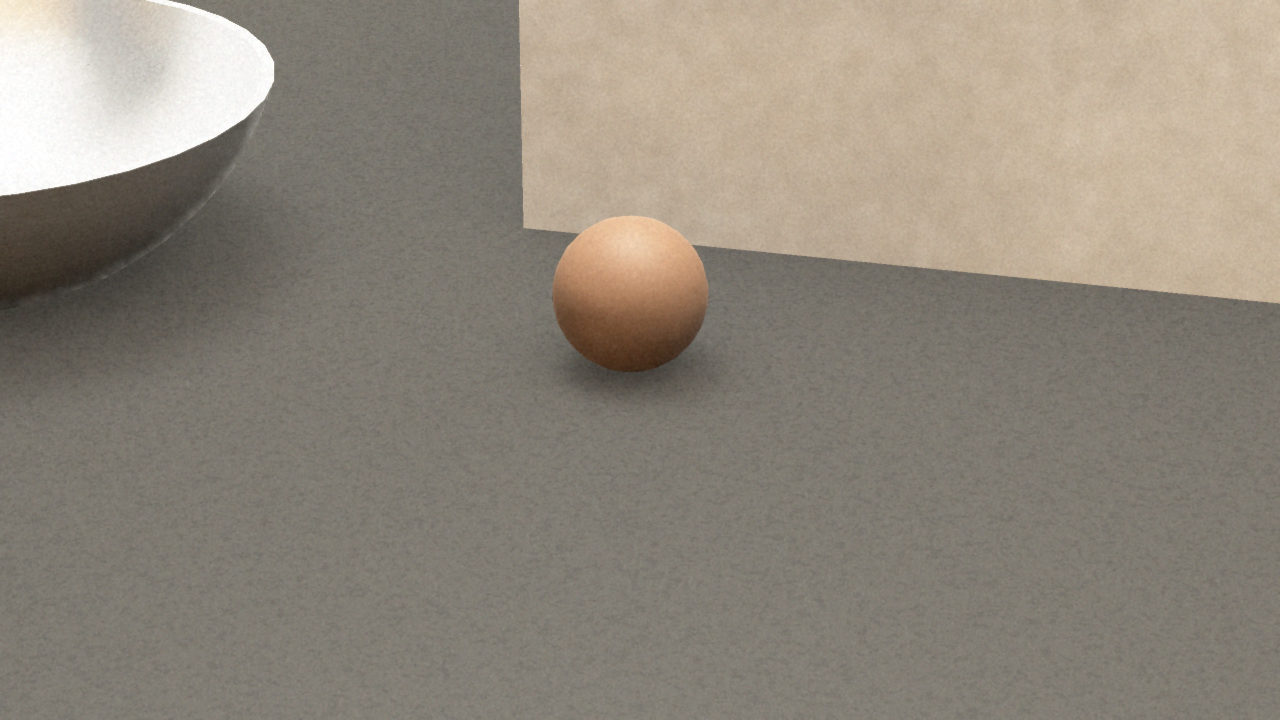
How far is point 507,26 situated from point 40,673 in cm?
39.5

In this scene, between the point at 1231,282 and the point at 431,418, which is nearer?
the point at 431,418

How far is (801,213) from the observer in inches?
29.26

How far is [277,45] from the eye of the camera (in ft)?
2.945

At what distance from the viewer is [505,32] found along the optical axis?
90.9cm

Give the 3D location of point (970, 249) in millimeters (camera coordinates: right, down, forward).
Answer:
(84, -28, 735)

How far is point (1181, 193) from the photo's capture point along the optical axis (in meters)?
0.715

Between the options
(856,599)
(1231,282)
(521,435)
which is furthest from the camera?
(1231,282)

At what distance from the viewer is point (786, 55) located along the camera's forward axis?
2.383 ft

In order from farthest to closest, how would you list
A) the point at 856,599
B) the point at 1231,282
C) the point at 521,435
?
the point at 1231,282
the point at 521,435
the point at 856,599

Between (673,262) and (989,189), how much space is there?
102 mm

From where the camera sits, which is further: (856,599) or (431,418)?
(431,418)

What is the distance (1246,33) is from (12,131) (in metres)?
0.331

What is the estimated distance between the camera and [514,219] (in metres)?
0.770

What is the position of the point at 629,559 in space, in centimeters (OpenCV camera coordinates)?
(-0.2, 4.1, 60.4)

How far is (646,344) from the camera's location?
0.668 m

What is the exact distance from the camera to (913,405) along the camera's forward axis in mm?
669

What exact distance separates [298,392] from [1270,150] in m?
0.241

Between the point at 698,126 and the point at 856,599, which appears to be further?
the point at 698,126

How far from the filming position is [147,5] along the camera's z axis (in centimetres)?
78.8

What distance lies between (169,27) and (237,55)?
3.3 centimetres

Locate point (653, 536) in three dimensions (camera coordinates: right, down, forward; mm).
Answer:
(3, 37, 613)

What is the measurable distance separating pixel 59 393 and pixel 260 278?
7.7cm
